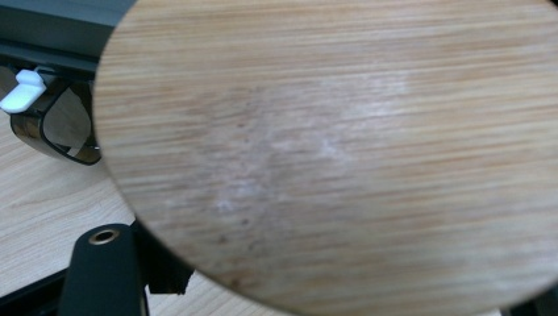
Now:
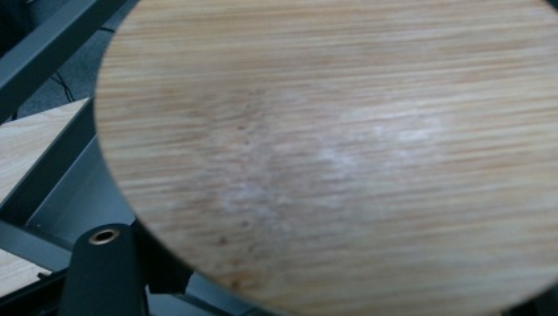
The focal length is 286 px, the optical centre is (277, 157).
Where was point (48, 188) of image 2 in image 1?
out of view
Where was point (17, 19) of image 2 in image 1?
out of view
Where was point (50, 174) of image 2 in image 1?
out of view
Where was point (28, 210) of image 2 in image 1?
out of view
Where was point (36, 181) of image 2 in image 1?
out of view
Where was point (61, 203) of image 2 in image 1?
out of view
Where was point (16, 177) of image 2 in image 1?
out of view
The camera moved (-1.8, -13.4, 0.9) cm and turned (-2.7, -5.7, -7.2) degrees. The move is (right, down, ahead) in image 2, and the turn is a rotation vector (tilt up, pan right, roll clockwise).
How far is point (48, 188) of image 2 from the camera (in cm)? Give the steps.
Same point in image 1: out of view, so can't triangulate
Depth ≈ 15.0 cm
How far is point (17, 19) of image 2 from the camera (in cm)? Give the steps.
Same point in image 1: out of view, so can't triangulate
Depth ≈ 113.8 cm
